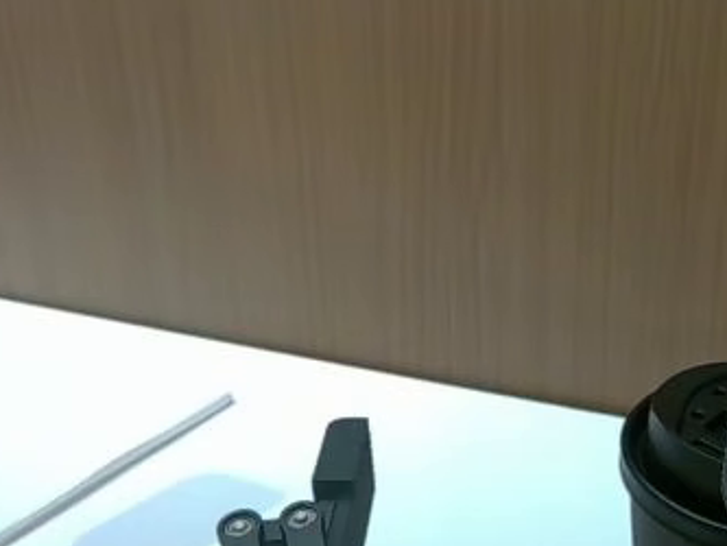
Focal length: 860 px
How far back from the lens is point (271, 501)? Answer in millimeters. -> approx. 419 millimeters
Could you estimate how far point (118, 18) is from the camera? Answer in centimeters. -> approx. 51.6 centimeters
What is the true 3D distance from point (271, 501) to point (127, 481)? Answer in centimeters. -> approx. 7.6 centimeters
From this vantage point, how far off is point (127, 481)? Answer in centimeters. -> approx. 44.4 centimeters
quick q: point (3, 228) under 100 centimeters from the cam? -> yep
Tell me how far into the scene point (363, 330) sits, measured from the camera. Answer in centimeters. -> approx. 52.4 centimeters
